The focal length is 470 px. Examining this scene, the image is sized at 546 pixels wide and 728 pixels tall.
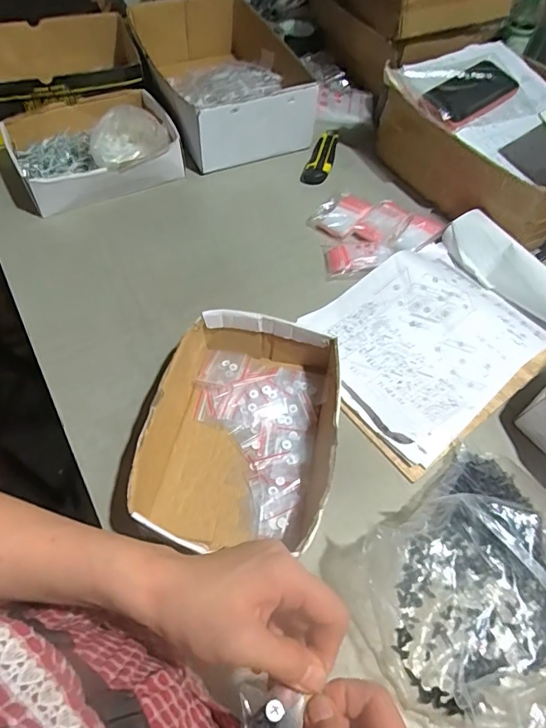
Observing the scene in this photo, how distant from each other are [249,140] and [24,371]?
941 mm

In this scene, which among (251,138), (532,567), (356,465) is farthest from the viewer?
(251,138)

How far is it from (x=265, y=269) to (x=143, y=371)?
21.9cm

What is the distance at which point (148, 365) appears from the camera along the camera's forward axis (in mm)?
561

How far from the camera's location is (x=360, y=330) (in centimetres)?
59.0

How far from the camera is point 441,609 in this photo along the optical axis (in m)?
0.433

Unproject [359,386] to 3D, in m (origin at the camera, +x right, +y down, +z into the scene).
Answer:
(0.102, 0.027, 0.552)

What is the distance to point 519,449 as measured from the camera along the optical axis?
53.8cm

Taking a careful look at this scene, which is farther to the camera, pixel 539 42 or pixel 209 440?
pixel 539 42

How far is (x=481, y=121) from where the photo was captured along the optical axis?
0.670 metres

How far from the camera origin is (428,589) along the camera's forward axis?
443 mm

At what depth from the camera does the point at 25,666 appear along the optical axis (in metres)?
0.210

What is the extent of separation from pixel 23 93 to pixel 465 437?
81.6 centimetres

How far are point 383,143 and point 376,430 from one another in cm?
49.1

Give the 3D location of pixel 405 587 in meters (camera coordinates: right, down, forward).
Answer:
(0.126, 0.213, 0.445)

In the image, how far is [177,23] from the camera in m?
0.777

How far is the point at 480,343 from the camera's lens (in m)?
0.573

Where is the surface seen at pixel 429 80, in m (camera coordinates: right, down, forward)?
(0.225, -0.409, 0.673)

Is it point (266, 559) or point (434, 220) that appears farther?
point (434, 220)

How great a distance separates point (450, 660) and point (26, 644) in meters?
0.358

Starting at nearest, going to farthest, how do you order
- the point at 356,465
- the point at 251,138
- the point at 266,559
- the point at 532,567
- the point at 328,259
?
the point at 266,559 < the point at 532,567 < the point at 356,465 < the point at 328,259 < the point at 251,138

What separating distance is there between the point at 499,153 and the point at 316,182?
0.265 metres

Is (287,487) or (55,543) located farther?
(287,487)
